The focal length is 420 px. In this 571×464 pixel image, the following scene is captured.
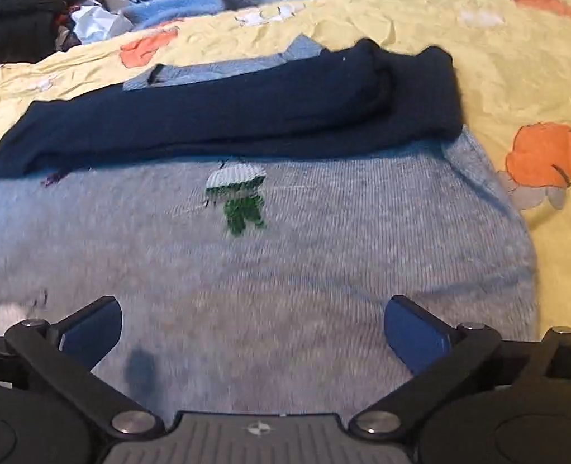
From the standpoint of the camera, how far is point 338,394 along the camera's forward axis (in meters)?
0.129

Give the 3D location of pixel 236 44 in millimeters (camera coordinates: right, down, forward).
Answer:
(-56, -219, 452)

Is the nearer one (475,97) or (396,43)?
(475,97)

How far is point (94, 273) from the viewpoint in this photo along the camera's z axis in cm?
19.3

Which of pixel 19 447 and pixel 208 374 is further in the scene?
pixel 208 374

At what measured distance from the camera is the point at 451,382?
7.0 centimetres

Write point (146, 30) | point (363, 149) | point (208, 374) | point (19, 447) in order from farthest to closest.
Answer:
point (146, 30) > point (363, 149) > point (208, 374) > point (19, 447)

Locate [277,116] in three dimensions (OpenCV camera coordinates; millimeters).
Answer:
(-4, -73, 256)

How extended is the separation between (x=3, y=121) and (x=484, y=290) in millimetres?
532

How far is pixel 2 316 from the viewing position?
0.179 m

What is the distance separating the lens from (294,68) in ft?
0.946

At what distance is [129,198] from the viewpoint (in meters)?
0.239

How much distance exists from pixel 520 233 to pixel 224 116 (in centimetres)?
19.7

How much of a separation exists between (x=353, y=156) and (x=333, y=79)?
65 mm

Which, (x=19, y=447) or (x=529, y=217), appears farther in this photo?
(x=529, y=217)

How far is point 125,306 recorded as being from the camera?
0.173 m

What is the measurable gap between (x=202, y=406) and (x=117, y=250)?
105 mm

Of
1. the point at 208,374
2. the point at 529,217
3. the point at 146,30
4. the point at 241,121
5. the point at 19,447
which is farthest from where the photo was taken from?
the point at 146,30

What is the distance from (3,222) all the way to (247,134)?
18.5cm

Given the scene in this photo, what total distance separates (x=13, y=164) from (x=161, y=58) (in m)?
0.251

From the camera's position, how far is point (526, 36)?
343 millimetres

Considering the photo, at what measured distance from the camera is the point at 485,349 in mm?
80

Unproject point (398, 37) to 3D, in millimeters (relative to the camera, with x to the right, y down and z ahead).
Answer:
(119, -197, 384)
